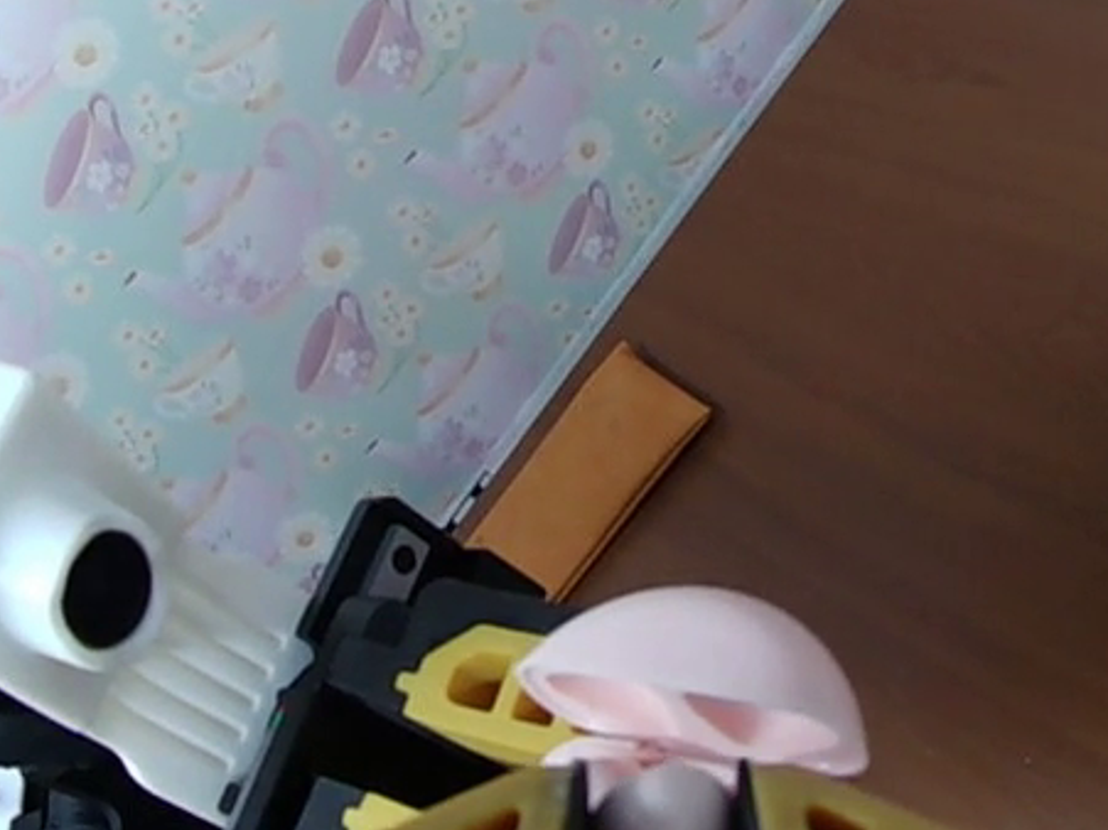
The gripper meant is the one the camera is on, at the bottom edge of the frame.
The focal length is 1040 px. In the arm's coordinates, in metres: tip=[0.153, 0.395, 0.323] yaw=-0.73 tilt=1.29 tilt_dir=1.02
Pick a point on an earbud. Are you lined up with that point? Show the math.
Earbud: at (664, 821)
Spot straight below the gripper: (704, 806)
Offset right in the picture: about 0.002 m
Offset up in the picture: about -0.004 m
Picture right, in the arm's axes = (cos(yaw), sin(yaw)) = (cos(-0.73), sin(-0.73)) = (0.745, -0.667)
Picture up, in the arm's axes = (-sin(yaw), cos(yaw)) = (0.667, 0.745)
Move = offset right * picture right + offset up * picture up = 0.002 * (0.745, -0.667) + (-0.004) * (0.667, 0.745) = (-0.001, -0.004) m
Target = tip + move = (0.153, 0.395) + (-0.001, -0.004) = (0.152, 0.391) m
Distance to move = sqrt((-0.001)^2 + (-0.004)^2) = 0.004 m
Lined up (within 0.02 m)? 0.004 < 0.02, so yes
